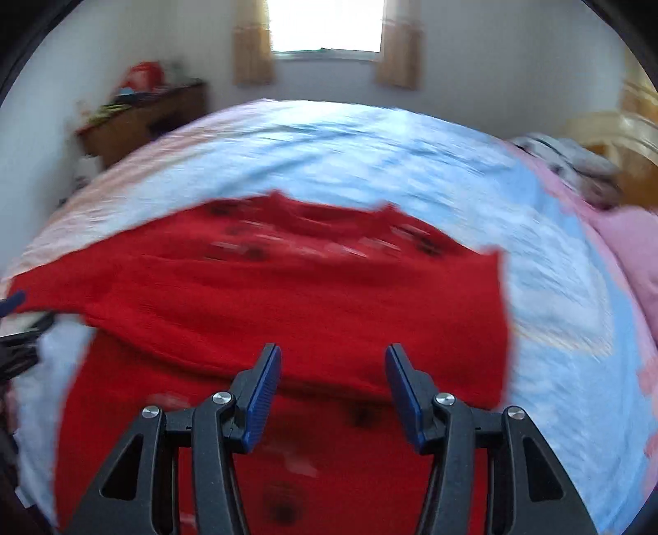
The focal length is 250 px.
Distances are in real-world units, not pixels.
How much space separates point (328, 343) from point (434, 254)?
0.148m

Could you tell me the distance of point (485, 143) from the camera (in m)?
0.714

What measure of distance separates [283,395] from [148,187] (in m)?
0.476

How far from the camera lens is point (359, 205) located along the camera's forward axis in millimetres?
309

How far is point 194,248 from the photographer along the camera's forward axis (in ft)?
0.779

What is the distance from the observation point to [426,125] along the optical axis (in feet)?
2.554

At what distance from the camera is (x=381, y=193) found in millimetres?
334

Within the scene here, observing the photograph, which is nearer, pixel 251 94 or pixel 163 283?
pixel 163 283

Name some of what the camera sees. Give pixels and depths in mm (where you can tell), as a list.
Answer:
- headboard [617, 131]
- bed [370, 156]: 440 mm
- red knit sweater [288, 296]: 192 mm

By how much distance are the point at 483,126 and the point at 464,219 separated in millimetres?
1876

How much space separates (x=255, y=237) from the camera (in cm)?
25.5

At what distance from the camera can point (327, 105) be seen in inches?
36.63

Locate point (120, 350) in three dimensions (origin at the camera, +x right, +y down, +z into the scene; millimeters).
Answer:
(-176, 56, 150)

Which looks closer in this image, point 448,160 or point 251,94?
point 448,160

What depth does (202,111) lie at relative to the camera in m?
1.728

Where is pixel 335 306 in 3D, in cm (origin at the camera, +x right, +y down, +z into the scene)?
(0.3, 1.7, 18.6)

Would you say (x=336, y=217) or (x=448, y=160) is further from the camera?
(x=448, y=160)

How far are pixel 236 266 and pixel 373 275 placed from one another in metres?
0.121
